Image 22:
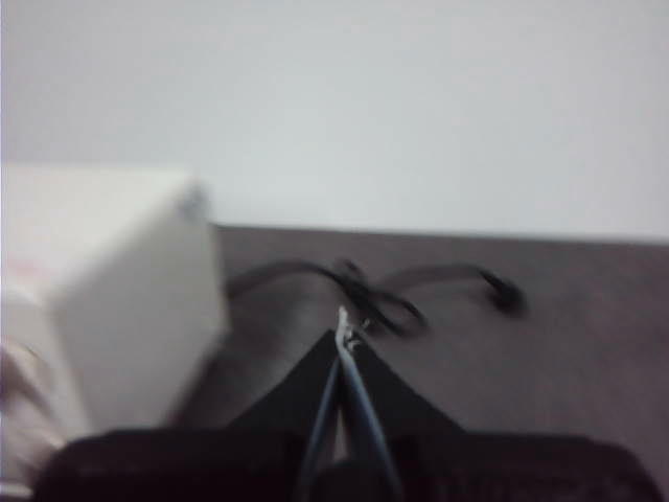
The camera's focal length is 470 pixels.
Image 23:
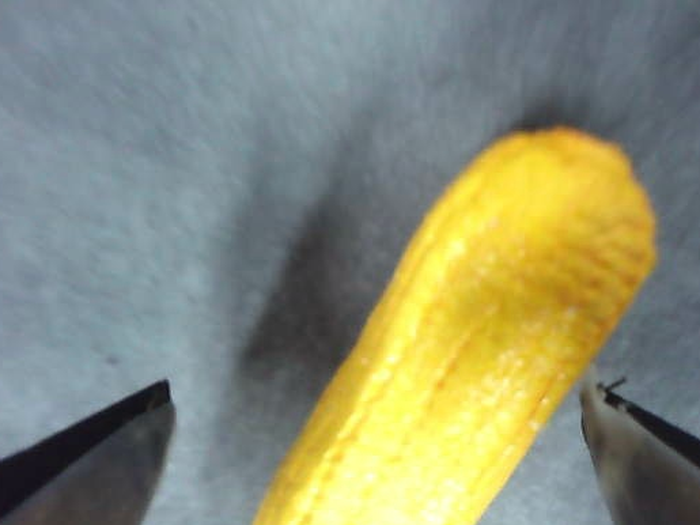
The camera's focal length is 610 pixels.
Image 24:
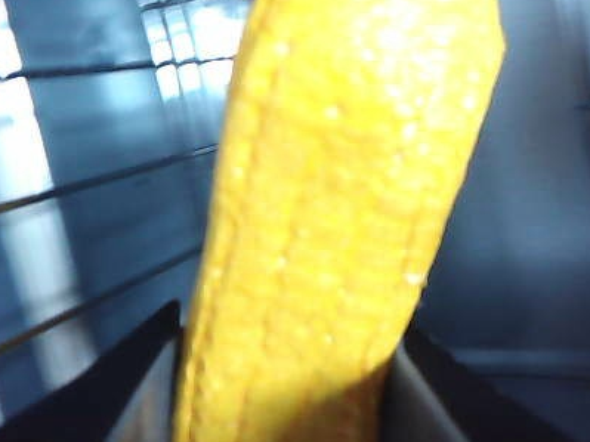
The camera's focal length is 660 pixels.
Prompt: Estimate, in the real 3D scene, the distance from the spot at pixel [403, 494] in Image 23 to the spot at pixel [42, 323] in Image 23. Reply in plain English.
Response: Going straight from the spot at pixel [403, 494] in Image 23 to the spot at pixel [42, 323] in Image 23 covers 99 mm.

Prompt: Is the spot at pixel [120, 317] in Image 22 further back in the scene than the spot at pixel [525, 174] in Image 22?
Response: No.

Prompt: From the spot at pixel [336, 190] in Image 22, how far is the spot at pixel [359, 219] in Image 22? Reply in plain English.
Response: The actual distance between the spot at pixel [336, 190] in Image 22 and the spot at pixel [359, 219] in Image 22 is close to 61 mm.

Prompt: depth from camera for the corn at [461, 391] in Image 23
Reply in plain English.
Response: From the lens, the corn at [461, 391] in Image 23 is about 112 mm away.

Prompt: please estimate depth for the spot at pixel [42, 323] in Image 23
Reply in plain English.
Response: From where the picture was taken, the spot at pixel [42, 323] in Image 23 is about 156 mm away.

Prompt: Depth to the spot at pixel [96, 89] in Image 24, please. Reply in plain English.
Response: The z-distance from the camera to the spot at pixel [96, 89] in Image 24 is 246 mm.

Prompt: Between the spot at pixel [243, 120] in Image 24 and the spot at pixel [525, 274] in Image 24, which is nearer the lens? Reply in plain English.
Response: Looking at the spot at pixel [525, 274] in Image 24 and the spot at pixel [243, 120] in Image 24, what sits nearer the lens is the spot at pixel [243, 120] in Image 24.

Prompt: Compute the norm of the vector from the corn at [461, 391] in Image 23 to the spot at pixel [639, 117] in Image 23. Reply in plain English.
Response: The vector from the corn at [461, 391] in Image 23 to the spot at pixel [639, 117] in Image 23 has a length of 79 mm.

